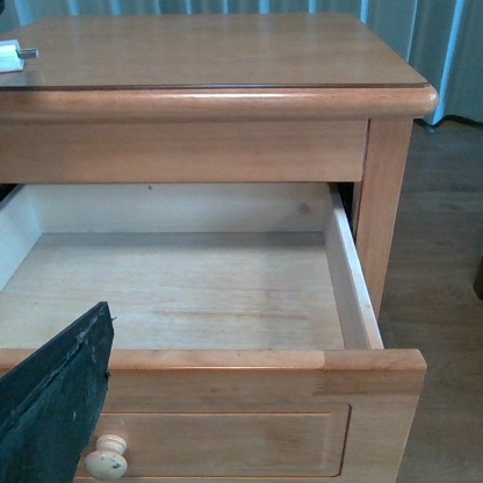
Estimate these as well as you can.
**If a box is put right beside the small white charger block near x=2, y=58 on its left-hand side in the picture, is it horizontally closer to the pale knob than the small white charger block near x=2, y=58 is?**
no

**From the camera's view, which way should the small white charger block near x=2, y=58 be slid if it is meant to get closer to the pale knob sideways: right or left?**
right

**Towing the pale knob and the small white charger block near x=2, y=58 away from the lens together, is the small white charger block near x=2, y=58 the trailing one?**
no

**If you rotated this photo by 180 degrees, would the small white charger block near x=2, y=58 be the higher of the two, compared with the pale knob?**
no

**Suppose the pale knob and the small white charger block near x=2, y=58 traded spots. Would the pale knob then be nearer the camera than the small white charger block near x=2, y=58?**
no

